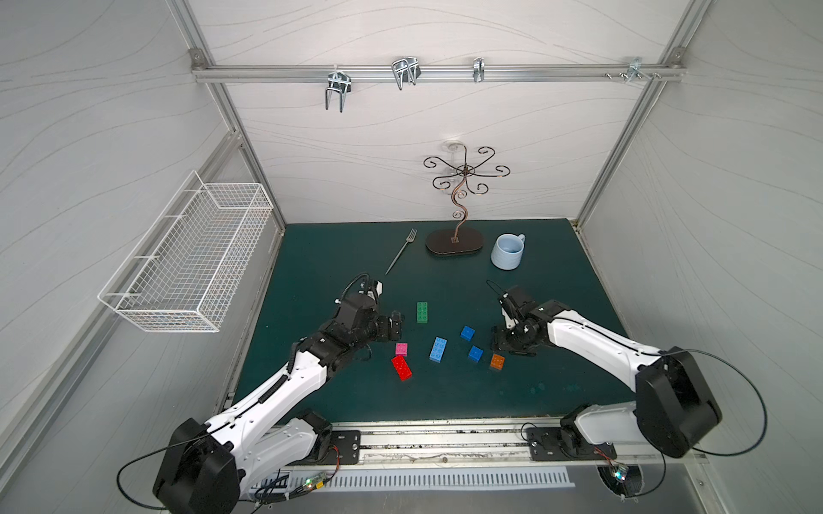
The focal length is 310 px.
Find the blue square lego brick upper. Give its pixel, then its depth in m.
(467, 333), 0.926 m
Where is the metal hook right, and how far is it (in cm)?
(635, 68), 78.6 cm
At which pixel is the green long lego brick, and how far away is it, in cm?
(422, 307), 98.4 cm
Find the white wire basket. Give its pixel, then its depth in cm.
(183, 276), 68.8 cm
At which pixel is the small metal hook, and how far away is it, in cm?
(478, 74), 79.7 cm
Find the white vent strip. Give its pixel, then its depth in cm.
(247, 483), 46.9 cm
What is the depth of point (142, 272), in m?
0.599
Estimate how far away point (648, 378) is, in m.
0.435
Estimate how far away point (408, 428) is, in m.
0.788
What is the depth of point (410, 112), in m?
0.914
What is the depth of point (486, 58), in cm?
77.6
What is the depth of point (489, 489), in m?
0.708
